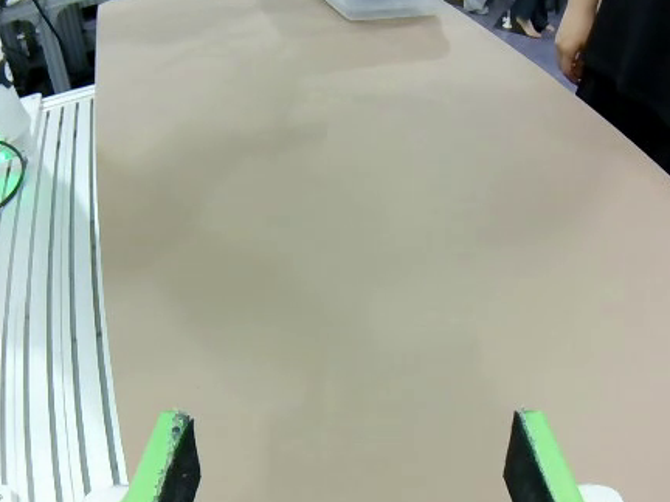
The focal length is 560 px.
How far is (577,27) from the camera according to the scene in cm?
86.8

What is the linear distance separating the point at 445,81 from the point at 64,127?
0.66 meters

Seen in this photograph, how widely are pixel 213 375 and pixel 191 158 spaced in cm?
27.1

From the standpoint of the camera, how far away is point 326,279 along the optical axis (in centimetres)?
44.5

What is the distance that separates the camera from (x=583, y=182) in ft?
1.79

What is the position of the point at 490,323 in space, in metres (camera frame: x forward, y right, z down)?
(0.415, 0.119, 0.054)

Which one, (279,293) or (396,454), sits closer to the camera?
(396,454)

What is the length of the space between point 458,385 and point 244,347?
6.09 inches

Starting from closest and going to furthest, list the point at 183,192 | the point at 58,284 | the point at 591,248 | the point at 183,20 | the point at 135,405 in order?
the point at 135,405, the point at 591,248, the point at 183,192, the point at 58,284, the point at 183,20

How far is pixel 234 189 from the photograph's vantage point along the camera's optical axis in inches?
20.84

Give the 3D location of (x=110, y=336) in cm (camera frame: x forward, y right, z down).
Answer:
(40.2, -17.2, 6.4)

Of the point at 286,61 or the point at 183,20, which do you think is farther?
the point at 183,20

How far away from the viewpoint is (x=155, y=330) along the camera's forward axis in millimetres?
407

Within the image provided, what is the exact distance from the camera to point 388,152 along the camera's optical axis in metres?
0.57

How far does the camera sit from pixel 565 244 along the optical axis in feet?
1.57

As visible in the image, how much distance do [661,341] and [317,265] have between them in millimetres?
292

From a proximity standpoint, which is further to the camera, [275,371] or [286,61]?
[286,61]

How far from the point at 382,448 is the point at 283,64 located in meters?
0.55

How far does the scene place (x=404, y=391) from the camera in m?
0.37

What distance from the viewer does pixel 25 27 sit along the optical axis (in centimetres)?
239.4

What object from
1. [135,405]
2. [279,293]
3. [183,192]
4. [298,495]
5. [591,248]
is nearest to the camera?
[298,495]

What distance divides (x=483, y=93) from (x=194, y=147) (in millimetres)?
359

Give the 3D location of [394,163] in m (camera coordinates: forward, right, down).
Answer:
(0.559, 0.060, -0.089)
